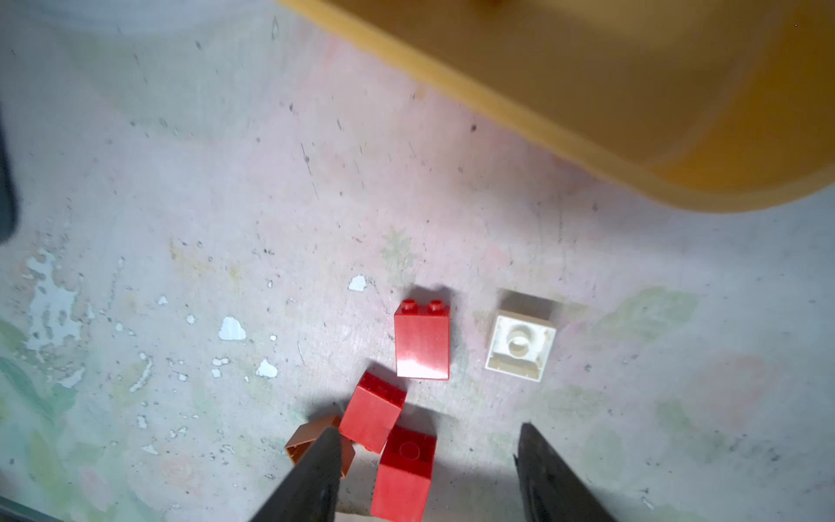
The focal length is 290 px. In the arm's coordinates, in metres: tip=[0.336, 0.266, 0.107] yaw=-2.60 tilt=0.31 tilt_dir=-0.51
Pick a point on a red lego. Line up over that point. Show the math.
Red lego: pixel (422, 323)
Where the gripper would land: (442, 335)
Gap right in the picture ≈ -0.012 m
Gap up in the picture ≈ 0.006 m
Picture right, in the arm's axes = (cos(yaw), sin(yaw)) = (cos(-2.60), sin(-2.60)) = (-0.857, -0.516)
Picture up, in the arm's axes = (-sin(yaw), cos(yaw)) = (0.516, -0.857)
Move = gap right · picture right + gap up · picture up = -0.012 · (-0.857, -0.516) + 0.006 · (0.516, -0.857) = (0.013, 0.001) m
New position = tip + move = (0.336, 0.266) + (0.013, 0.001) = (0.349, 0.267) m
Length of the move = √(0.013² + 0.001²) = 0.013 m
Lined up already (within 0.02 m)? 0.013 < 0.02, so yes
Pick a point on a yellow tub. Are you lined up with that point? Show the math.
Yellow tub: pixel (683, 95)
Where the gripper would land: (442, 335)
Gap right in the picture ≈ 0.113 m
Gap up in the picture ≈ 0.118 m
Picture right, in the arm's axes = (cos(yaw), sin(yaw)) = (cos(-2.60), sin(-2.60)) = (-0.857, -0.516)
Picture up, in the arm's axes = (-sin(yaw), cos(yaw)) = (0.516, -0.857)
Move = gap right · picture right + gap up · picture up = 0.113 · (-0.857, -0.516) + 0.118 · (0.516, -0.857) = (-0.036, -0.159) m
New position = tip + move = (0.336, 0.266) + (-0.036, -0.159) = (0.300, 0.107) m
Length of the move = √((-0.036)² + (-0.159)²) = 0.163 m
Lined up (within 0.02 m)? 0.163 ≥ 0.02, so no
